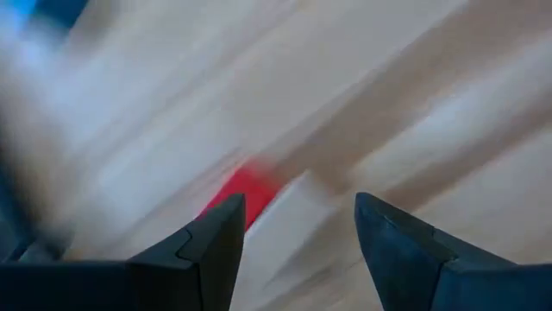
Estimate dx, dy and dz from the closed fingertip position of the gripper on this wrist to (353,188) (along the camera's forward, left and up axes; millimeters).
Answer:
(76, -40, -1)

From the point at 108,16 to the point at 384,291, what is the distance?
0.269 metres

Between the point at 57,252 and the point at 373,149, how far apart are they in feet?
0.829

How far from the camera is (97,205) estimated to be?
0.223m

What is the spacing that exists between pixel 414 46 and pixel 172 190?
19.6 cm

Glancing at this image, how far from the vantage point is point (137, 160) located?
0.712 ft

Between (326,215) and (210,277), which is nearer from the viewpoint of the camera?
(210,277)

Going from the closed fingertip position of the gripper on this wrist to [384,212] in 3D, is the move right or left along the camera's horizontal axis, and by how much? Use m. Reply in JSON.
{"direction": "right", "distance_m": 0.023}

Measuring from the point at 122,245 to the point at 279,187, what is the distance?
0.134 metres

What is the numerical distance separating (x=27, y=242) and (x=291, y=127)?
0.222 meters

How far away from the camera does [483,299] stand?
4.9 cm

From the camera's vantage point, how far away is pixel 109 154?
0.222m

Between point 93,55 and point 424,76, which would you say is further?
point 93,55

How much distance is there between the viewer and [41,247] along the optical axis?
0.214 meters

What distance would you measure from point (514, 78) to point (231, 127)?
18.3 centimetres

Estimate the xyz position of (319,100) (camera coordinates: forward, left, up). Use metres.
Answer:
(0.191, -0.028, 0.039)

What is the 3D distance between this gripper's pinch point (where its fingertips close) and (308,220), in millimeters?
57

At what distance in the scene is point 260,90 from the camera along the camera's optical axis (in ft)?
0.654

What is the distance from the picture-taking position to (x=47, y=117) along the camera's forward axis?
9.21 inches

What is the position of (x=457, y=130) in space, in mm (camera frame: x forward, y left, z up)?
(174, -113, 18)

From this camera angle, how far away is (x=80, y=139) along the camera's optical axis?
0.227 m

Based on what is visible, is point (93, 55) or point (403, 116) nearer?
point (403, 116)

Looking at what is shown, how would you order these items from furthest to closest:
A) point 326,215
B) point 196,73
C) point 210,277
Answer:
point 196,73
point 326,215
point 210,277

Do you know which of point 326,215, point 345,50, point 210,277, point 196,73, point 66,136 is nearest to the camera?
point 210,277

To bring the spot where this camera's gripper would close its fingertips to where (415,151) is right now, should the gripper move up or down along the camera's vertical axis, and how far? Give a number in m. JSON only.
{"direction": "up", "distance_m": 0.023}

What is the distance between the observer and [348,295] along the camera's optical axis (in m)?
0.185

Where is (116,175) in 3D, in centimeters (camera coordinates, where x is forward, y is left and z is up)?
(22.0, 12.8, -1.4)
